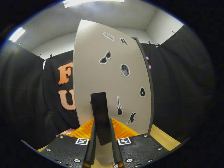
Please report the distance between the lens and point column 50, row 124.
0.614 metres
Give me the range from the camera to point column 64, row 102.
0.765 metres
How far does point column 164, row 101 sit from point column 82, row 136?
1.146 metres
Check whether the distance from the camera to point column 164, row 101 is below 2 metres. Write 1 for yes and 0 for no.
1
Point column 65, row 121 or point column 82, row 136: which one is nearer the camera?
point column 82, row 136
